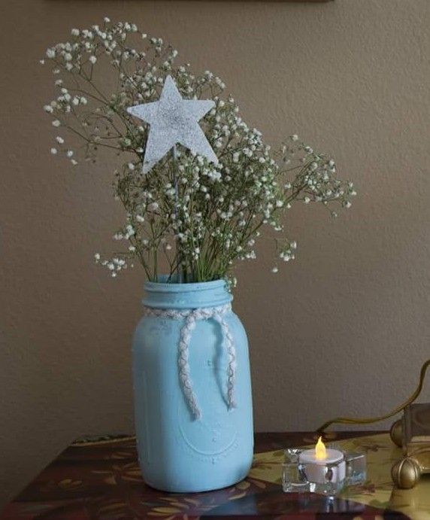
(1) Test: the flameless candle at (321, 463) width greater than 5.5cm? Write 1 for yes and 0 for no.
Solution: 0
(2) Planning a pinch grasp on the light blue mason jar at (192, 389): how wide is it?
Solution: 9.4cm
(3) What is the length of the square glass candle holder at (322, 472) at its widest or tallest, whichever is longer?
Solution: 6.7cm
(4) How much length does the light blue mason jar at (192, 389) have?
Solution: 16.7cm
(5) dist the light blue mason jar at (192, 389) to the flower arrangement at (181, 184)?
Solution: 16.4cm
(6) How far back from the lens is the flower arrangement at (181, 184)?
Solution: 95.1cm
